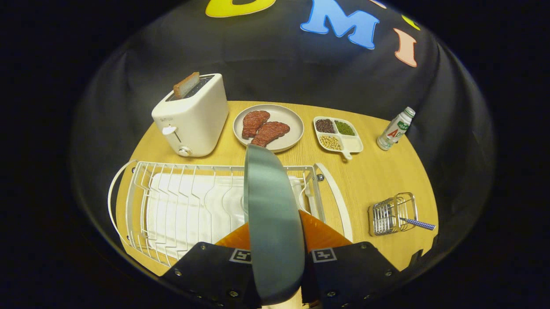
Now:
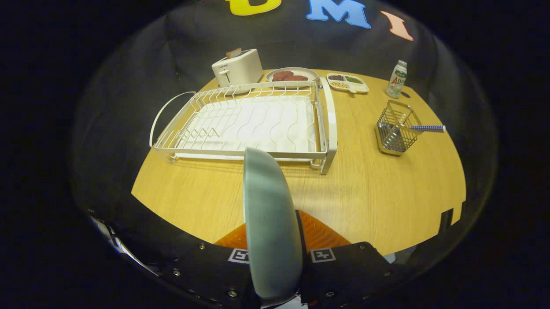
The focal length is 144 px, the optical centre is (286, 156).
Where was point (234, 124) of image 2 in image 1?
[205, 223]
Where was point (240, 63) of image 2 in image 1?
[193, 114]
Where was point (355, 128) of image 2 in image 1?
[350, 217]
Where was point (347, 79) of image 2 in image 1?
[337, 126]
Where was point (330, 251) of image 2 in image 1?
on the gripper
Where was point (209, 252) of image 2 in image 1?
on the gripper
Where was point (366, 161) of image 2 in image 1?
hidden
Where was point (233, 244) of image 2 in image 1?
on the gripper
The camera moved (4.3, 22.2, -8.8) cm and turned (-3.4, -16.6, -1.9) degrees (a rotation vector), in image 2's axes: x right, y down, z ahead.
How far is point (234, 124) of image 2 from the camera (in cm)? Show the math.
Same point in image 1: (205, 223)
Lens distortion: too large to triangulate
Depth ~ 34.7 cm
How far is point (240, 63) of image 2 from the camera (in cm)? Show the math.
Same point in image 1: (193, 114)
Lens distortion: too large to triangulate
Depth ~ 34.6 cm
